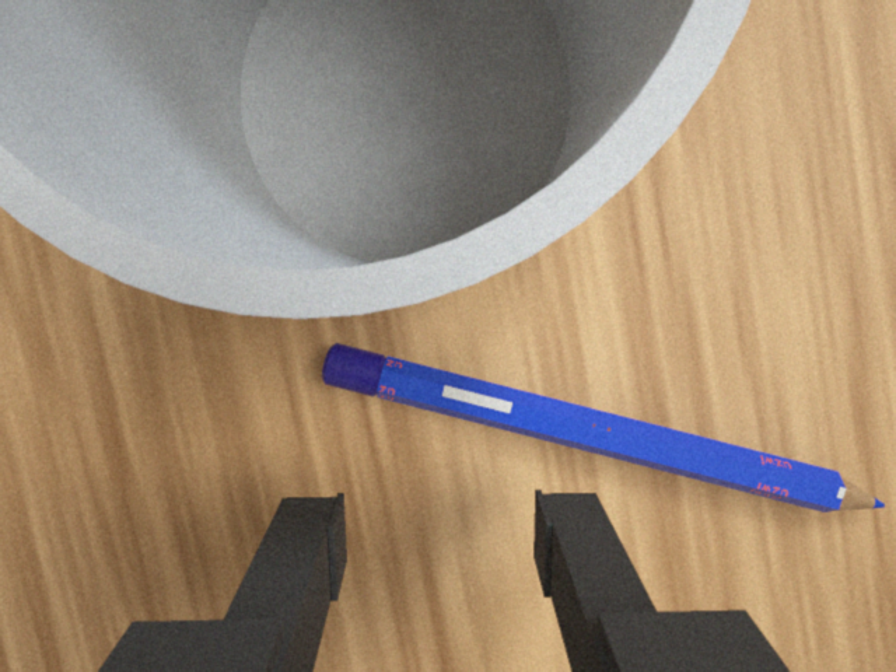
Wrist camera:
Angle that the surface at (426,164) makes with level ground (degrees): 0 deg
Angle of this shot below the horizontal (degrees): 83 deg
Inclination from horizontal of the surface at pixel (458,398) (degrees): 0 deg
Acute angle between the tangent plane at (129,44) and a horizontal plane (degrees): 90 deg
